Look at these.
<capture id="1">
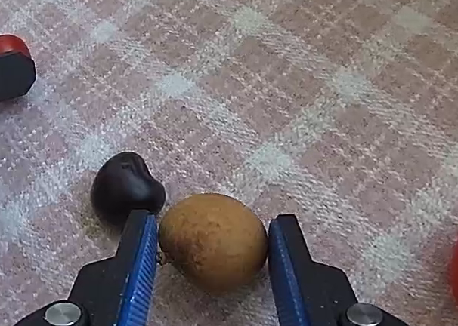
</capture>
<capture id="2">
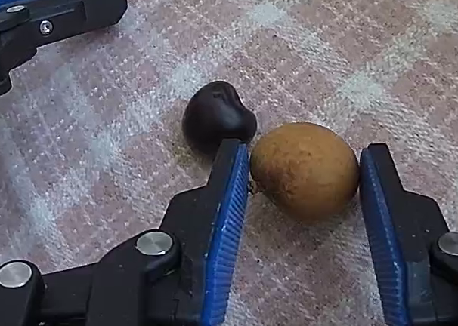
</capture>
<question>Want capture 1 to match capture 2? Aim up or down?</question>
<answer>down</answer>
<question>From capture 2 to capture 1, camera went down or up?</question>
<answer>up</answer>
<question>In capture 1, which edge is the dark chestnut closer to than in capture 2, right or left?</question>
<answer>left</answer>
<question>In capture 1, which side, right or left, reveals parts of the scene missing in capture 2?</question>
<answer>right</answer>
